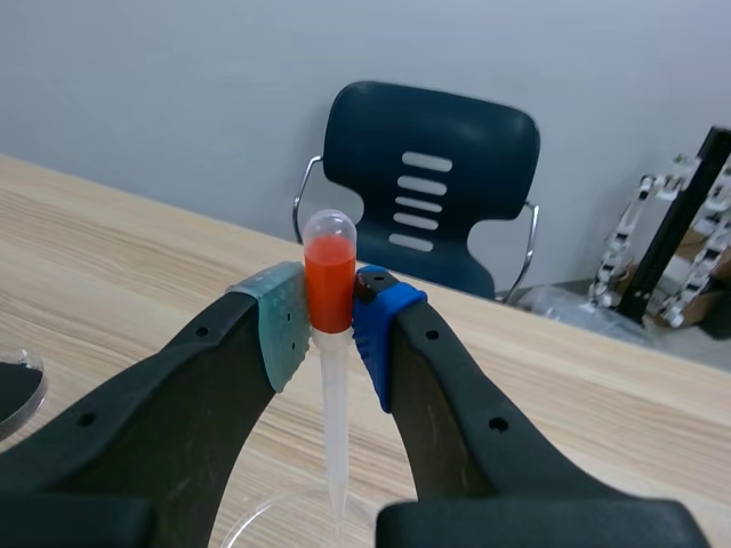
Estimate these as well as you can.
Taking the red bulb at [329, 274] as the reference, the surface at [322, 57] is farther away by 871 millimetres.
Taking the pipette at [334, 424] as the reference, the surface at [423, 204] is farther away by 904 millimetres.
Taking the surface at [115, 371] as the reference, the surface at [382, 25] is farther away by 638 millimetres.
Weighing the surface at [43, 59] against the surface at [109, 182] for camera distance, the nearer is the surface at [43, 59].
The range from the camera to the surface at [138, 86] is 911 millimetres.
